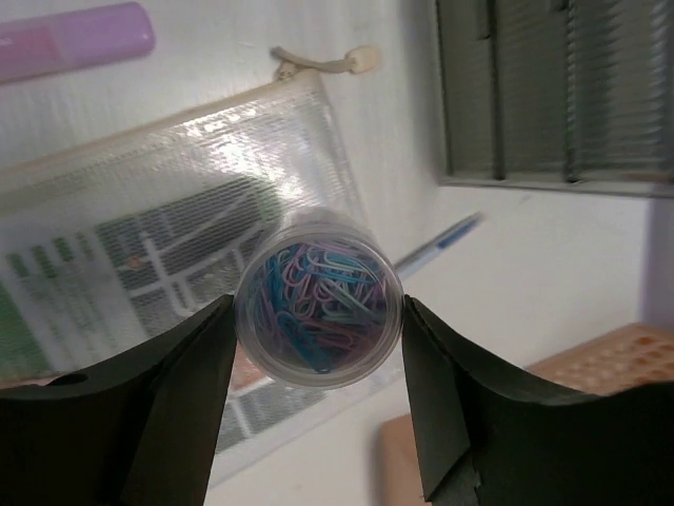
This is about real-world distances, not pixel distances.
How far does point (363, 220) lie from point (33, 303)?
206 mm

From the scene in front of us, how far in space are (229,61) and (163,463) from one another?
0.226 meters

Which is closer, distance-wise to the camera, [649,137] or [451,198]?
[649,137]

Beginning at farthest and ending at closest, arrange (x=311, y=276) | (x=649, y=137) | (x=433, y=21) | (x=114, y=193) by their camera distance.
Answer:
1. (x=433, y=21)
2. (x=114, y=193)
3. (x=649, y=137)
4. (x=311, y=276)

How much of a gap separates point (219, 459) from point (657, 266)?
18.20 inches

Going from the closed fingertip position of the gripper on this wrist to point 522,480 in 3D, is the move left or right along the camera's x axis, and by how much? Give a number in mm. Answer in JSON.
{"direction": "right", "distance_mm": 33}

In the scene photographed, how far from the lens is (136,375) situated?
77 millimetres

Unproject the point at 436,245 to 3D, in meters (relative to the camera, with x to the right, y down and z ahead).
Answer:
(0.077, -0.011, 0.322)

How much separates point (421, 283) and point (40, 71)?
0.273 metres

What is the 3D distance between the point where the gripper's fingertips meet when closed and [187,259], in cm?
13.5

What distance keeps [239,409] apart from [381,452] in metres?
0.134

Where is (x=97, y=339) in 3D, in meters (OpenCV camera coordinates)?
(-0.142, 0.048, 0.242)

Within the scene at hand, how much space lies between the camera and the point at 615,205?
0.400 meters

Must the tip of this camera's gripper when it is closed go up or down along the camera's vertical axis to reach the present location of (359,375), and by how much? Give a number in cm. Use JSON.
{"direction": "down", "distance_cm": 2.4}

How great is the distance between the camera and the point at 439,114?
0.304 metres

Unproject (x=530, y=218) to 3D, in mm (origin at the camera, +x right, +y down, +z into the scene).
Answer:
(169, -35, 360)

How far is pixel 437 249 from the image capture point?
323mm

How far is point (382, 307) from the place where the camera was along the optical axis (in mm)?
142

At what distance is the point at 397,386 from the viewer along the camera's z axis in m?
0.338

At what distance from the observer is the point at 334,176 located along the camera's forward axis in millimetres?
279

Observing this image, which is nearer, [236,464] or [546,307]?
[236,464]

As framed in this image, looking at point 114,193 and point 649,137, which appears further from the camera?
point 114,193

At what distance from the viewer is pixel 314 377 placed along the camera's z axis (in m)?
0.143

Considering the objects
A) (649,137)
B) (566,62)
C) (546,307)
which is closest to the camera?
(649,137)

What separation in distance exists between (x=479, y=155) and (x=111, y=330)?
263 millimetres

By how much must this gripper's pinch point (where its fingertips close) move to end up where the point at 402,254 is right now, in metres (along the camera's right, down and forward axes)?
(0.056, -0.020, 0.165)

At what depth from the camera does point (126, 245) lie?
0.782ft
